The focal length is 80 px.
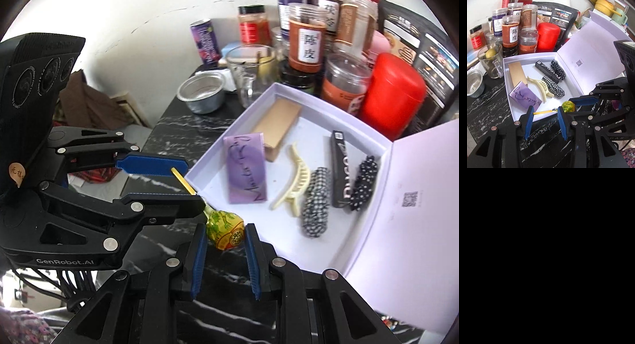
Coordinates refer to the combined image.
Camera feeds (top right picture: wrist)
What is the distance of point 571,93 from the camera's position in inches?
11.77

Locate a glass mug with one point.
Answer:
[491, 62]

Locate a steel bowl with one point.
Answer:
(472, 84)

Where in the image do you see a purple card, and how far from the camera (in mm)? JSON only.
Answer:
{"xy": [525, 98], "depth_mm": 202}

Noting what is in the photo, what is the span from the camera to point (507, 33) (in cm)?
18.7

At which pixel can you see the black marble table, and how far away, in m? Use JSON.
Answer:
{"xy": [484, 107], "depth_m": 0.182}

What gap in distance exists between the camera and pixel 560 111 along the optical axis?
10.6cm

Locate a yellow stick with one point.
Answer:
(542, 112)

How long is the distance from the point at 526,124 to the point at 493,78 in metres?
0.26

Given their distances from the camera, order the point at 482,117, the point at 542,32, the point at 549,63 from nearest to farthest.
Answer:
the point at 482,117
the point at 542,32
the point at 549,63

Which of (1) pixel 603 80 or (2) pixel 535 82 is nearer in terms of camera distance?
(1) pixel 603 80

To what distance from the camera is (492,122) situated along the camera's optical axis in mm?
168

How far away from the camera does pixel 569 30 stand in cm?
35.3

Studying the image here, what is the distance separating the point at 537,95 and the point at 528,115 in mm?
166

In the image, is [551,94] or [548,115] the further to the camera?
[551,94]

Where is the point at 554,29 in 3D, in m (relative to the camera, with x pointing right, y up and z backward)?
(0.019, 0.219, -0.267)

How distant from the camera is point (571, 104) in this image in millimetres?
136

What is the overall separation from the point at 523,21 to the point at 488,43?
19.3 cm

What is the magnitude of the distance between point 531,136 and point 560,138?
0.306 ft

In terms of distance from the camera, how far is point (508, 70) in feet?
0.89

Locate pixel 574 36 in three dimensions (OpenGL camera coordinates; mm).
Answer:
(98, 193, -269)

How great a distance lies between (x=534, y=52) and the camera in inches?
12.60

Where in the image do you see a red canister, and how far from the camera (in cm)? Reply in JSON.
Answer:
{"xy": [548, 36], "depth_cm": 28.7}
